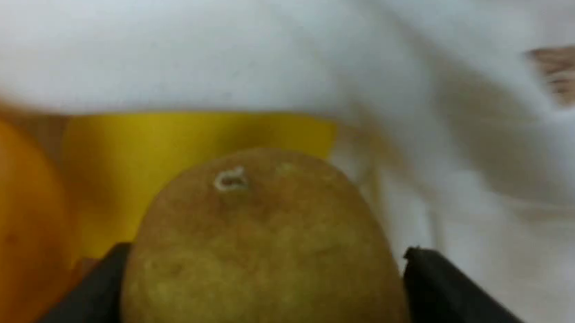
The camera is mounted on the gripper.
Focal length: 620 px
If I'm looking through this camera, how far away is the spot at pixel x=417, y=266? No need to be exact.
I'd say 0.11 m.
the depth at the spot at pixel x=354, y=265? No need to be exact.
It's roughly 0.09 m from the lens.
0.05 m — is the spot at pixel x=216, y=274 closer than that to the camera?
no
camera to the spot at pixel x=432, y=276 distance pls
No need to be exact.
The camera is 0.10 m from the spot at pixel x=432, y=276.
